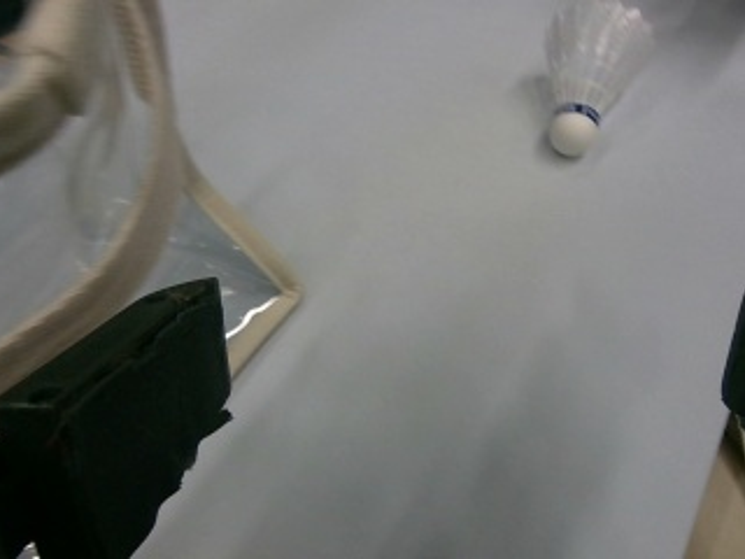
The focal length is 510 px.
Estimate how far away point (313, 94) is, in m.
0.334
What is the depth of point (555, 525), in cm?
18.9
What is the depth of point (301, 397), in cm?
21.9
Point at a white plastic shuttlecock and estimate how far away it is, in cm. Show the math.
Pixel: (597, 36)
Edge pixels: (545, 44), (618, 94)
Span in the image = √((618 - 545)² + (94 - 44)²) = 88 px
Actual span ≈ 5.3 cm
Depth = focal length · actual span / span in the image = 510 · 5.3 / 88 = 30.7 cm
